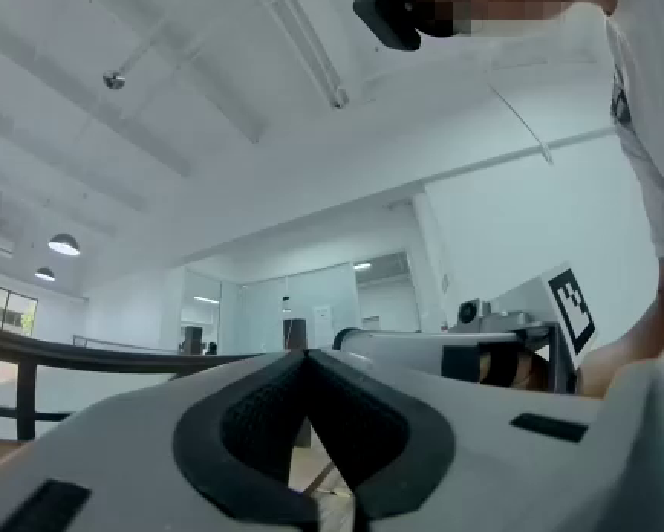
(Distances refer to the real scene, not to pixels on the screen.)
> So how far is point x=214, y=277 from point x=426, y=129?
It comes to 4868 mm.
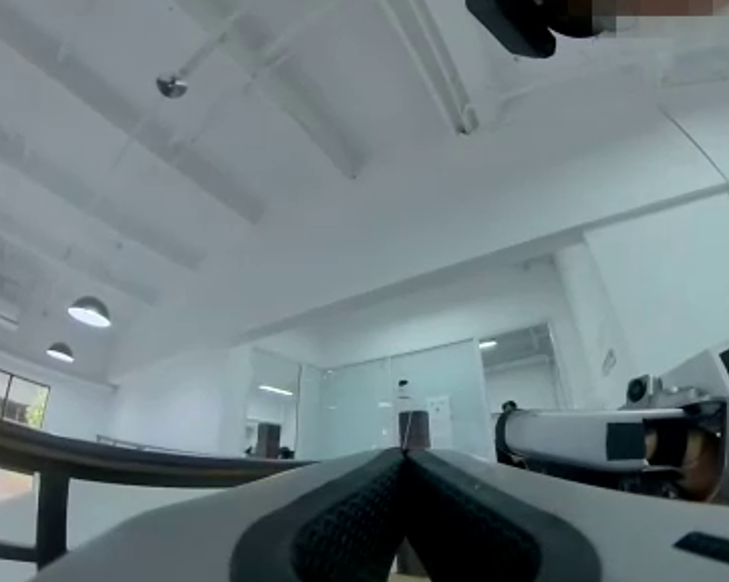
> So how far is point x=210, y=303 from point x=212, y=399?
It comes to 1406 mm.
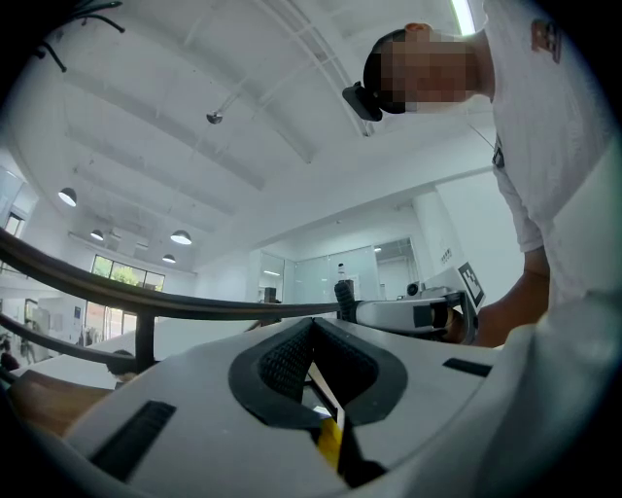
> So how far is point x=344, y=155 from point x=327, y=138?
It comes to 588 mm.
